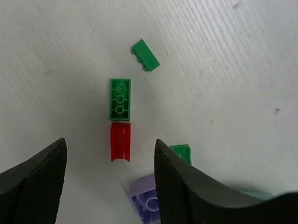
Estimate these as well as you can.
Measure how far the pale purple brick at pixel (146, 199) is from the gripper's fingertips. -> 0.092 m away.
